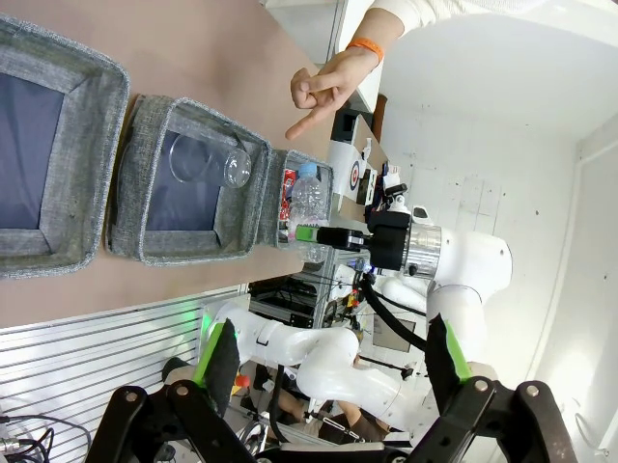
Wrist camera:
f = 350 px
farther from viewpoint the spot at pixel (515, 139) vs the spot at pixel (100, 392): spot at pixel (515, 139)
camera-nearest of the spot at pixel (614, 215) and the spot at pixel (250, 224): spot at pixel (250, 224)
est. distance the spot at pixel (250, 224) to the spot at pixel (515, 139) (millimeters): 3365
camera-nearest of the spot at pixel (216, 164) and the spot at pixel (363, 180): spot at pixel (216, 164)
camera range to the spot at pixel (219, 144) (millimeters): 598
